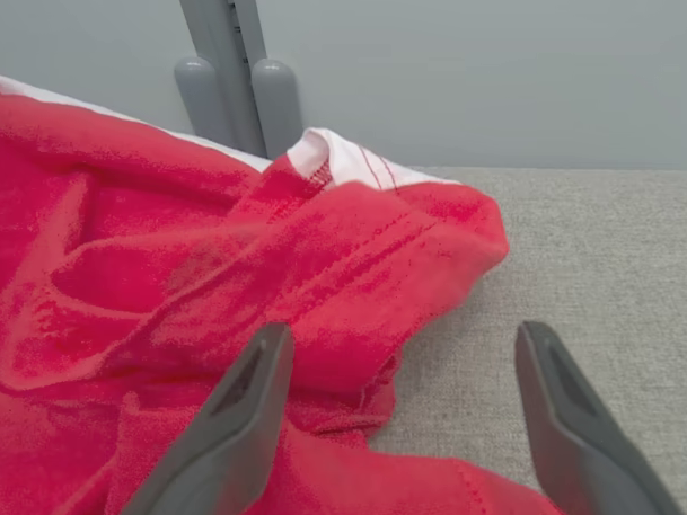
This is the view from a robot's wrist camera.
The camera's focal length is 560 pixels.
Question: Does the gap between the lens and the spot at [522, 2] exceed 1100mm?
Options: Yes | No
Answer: No

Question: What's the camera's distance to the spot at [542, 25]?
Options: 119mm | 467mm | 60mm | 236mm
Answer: 467mm

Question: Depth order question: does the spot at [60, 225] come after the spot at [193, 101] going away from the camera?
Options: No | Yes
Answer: No

